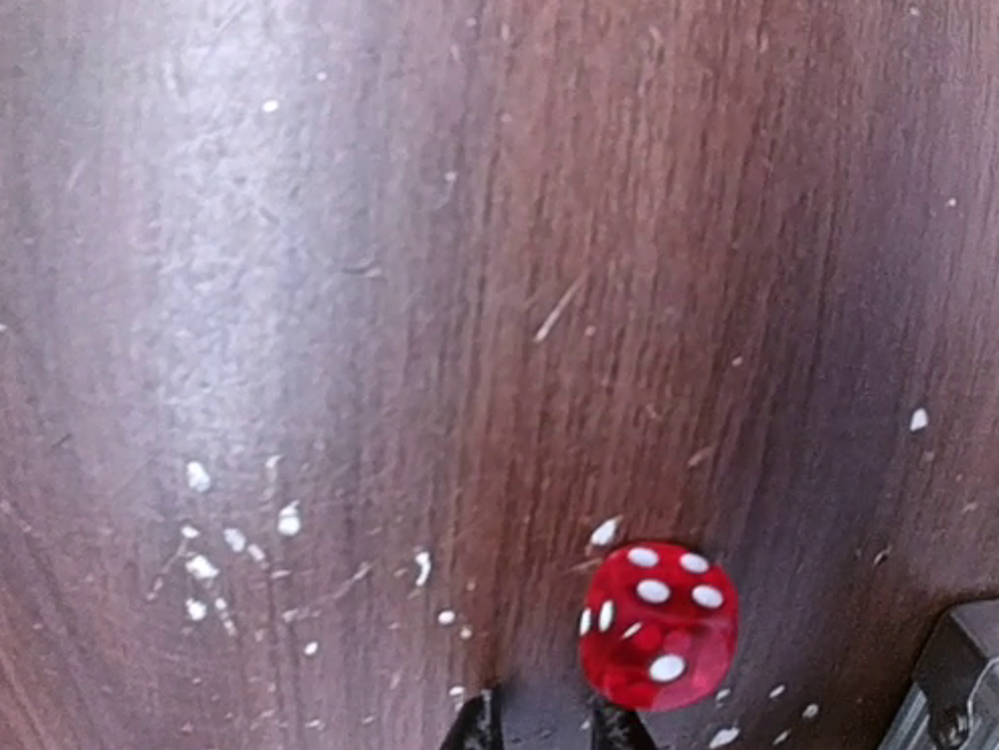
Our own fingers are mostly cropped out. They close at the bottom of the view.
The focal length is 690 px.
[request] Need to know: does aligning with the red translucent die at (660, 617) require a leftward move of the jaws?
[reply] no
